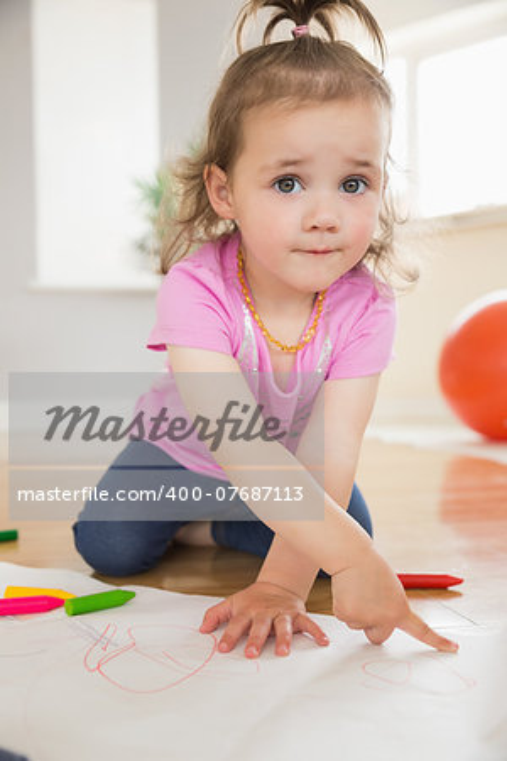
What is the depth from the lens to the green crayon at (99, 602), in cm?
71.2
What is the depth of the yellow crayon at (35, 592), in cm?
75.9
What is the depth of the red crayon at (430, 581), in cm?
82.1
